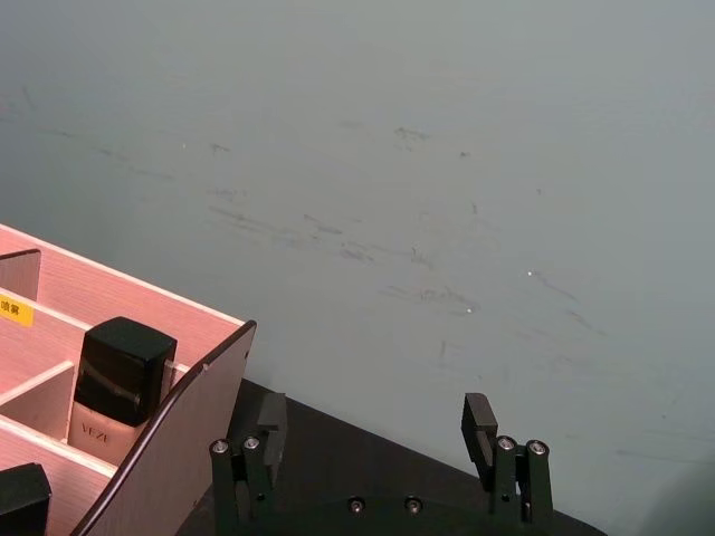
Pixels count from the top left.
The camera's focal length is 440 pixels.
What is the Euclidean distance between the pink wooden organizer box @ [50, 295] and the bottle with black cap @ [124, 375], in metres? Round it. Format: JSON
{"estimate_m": 0.16}

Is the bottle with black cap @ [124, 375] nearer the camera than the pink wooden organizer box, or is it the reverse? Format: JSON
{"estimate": "bottle with black cap"}

